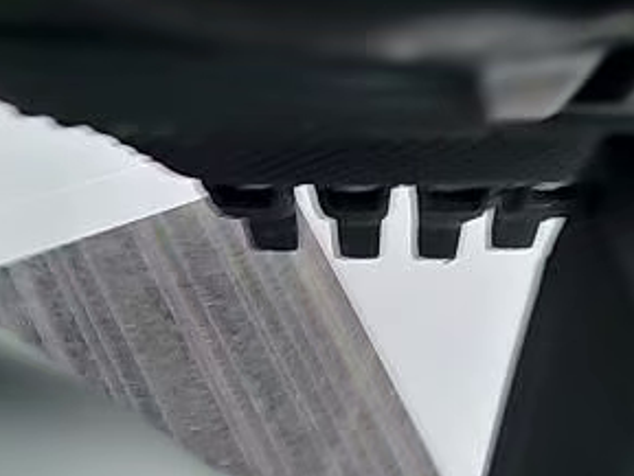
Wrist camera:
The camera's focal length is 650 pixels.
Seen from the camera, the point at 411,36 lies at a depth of 5.2 centimeters.
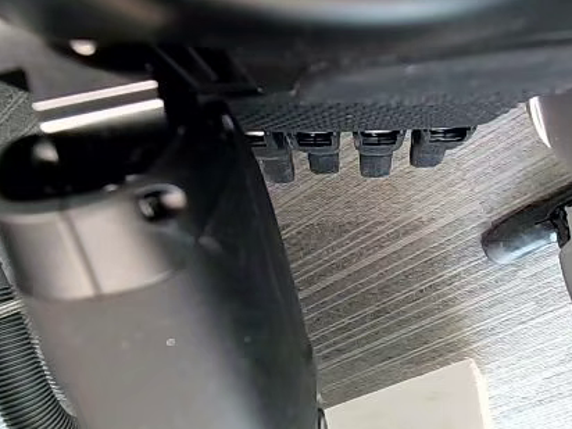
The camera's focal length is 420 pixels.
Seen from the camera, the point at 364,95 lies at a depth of 6.7 centimeters.
